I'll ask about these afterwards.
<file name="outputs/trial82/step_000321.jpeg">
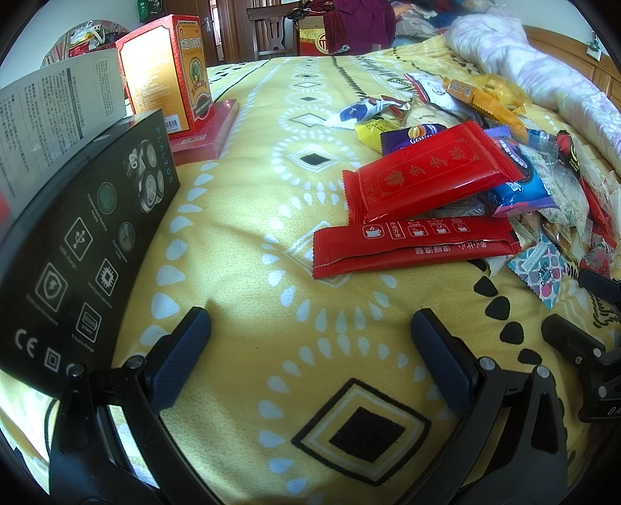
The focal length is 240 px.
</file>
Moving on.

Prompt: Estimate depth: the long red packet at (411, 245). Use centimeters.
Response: 12.6 centimeters

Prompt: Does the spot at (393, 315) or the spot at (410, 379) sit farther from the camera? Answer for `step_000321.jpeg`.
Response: the spot at (393, 315)

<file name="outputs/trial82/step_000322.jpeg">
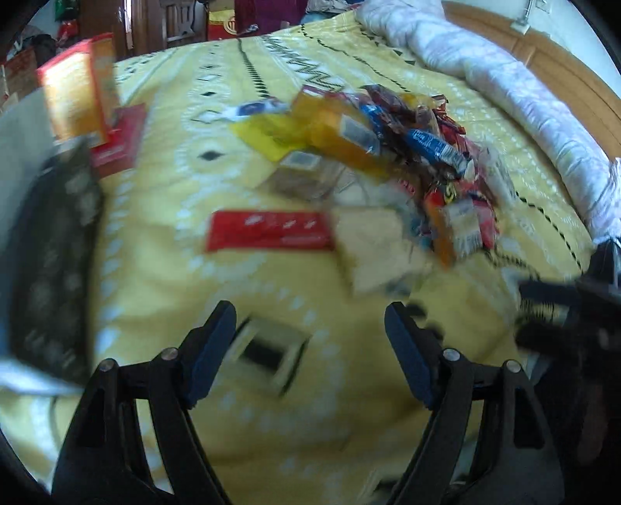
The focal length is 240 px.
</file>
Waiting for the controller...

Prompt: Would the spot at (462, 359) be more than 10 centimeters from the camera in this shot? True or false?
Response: false

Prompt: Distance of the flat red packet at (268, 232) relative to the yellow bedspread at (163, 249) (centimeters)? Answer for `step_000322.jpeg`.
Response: 7.4 centimeters

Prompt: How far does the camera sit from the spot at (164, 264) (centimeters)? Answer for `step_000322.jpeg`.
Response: 13.3 centimeters

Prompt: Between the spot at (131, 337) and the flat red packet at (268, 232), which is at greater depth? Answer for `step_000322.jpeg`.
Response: the flat red packet at (268, 232)

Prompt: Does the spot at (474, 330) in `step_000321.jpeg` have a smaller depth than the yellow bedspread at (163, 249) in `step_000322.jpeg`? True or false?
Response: true

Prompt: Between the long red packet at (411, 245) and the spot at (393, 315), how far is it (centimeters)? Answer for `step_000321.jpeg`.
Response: 4.2 centimeters

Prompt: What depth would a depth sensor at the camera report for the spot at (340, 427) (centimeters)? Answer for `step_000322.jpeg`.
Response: 9.2 centimeters

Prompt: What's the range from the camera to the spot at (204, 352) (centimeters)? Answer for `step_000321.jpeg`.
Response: 9.8 centimeters

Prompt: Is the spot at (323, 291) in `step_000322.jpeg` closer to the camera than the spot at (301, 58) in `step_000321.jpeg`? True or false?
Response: true

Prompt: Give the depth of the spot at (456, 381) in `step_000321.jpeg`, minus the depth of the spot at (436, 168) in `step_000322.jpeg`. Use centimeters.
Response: -11.2 centimeters

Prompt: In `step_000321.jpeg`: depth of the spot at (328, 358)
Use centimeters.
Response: 9.7 centimeters

